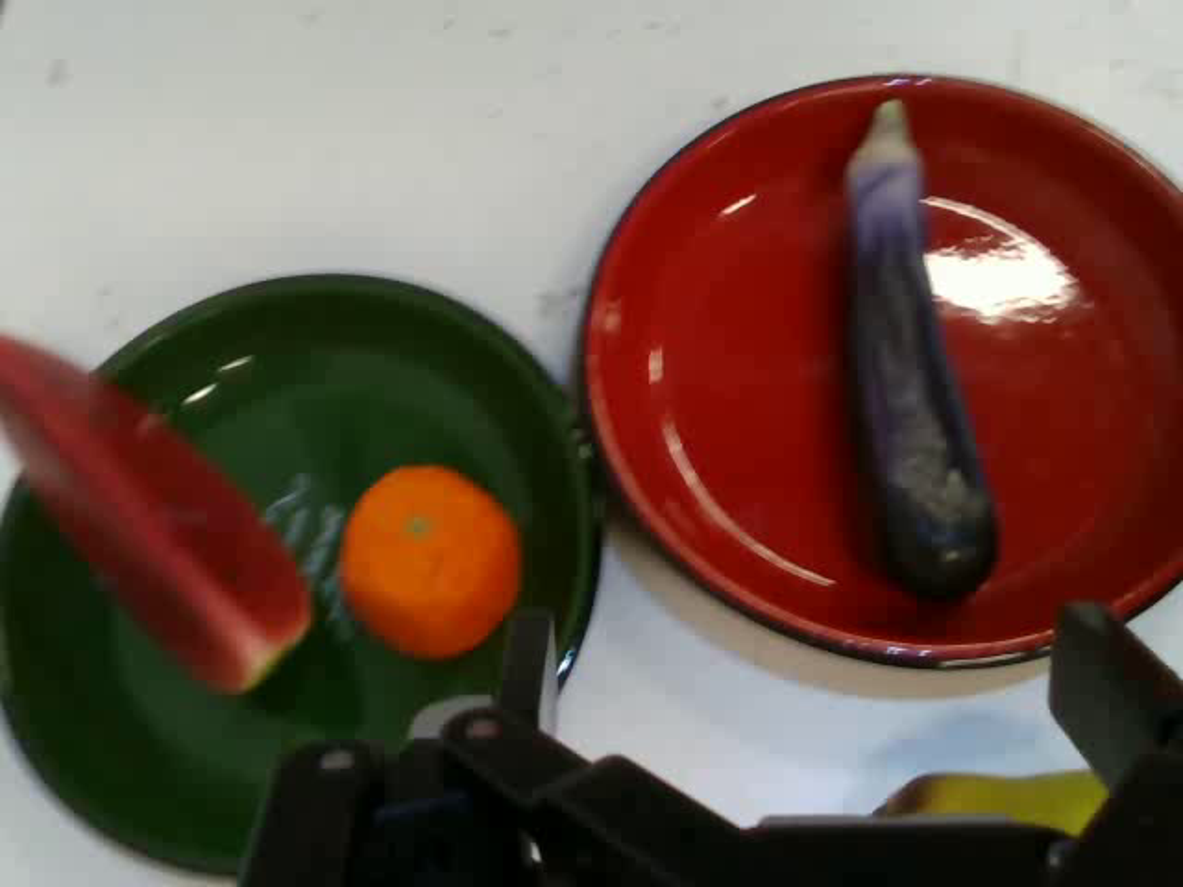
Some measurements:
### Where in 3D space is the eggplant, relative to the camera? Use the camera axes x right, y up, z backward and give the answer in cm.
(11.3, 1.6, -39.6)

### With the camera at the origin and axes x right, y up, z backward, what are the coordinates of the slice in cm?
(-14.1, -2.5, -36.8)

